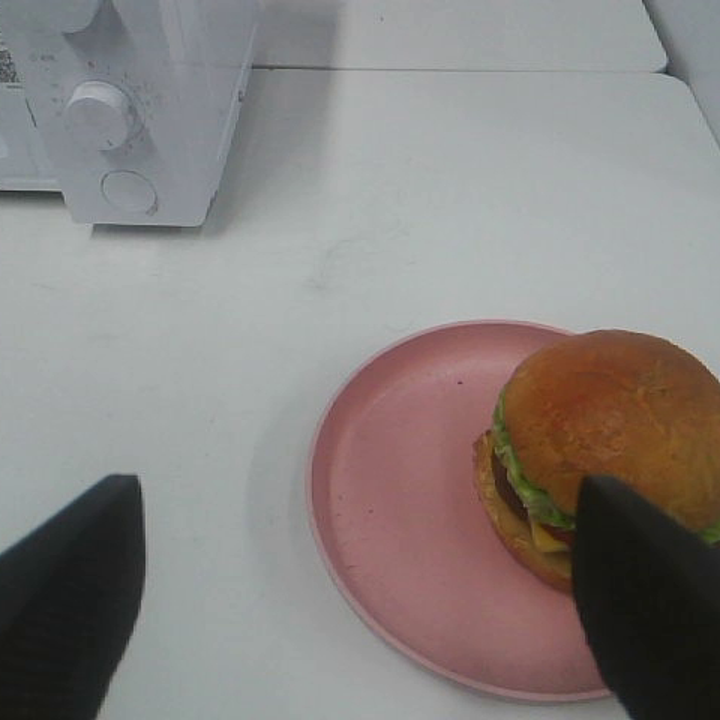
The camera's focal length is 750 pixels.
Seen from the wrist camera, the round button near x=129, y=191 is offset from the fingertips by 14.7 centimeters to the left.
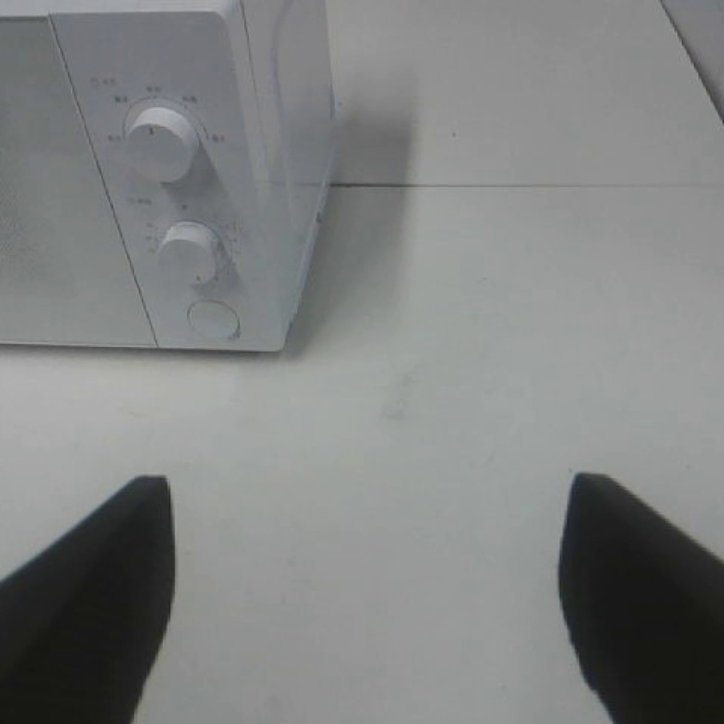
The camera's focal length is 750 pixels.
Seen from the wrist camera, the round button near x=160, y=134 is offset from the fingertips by 10.3 centimeters to the left.
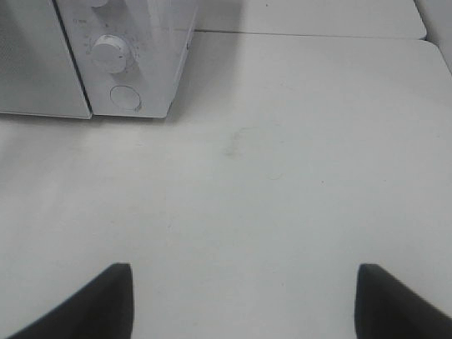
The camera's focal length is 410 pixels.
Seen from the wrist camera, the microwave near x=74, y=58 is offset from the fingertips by 18.4 centimeters to the left.
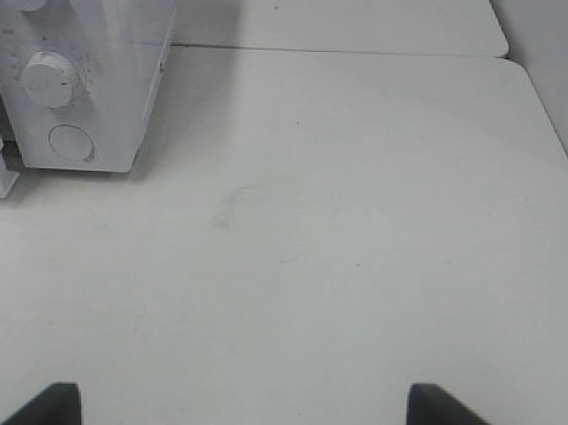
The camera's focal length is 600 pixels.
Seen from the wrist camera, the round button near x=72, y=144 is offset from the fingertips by 13.6 centimeters to the left.
